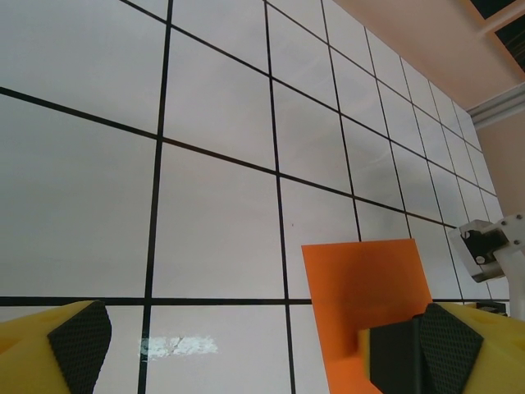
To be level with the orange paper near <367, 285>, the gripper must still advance 16 cm.
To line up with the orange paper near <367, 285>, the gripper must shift right.
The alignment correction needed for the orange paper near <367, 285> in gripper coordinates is 9 cm right and 13 cm down.
